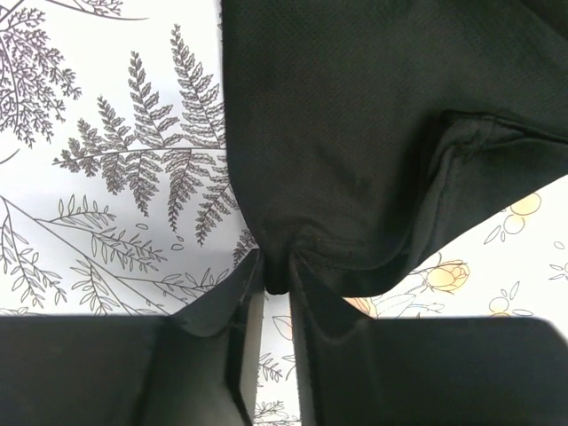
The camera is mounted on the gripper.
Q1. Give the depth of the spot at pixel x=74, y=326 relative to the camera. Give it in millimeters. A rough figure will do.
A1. 33

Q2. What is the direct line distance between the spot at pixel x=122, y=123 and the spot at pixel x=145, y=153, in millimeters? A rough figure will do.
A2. 14

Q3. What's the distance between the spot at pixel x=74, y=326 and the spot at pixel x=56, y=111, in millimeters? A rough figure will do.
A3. 124

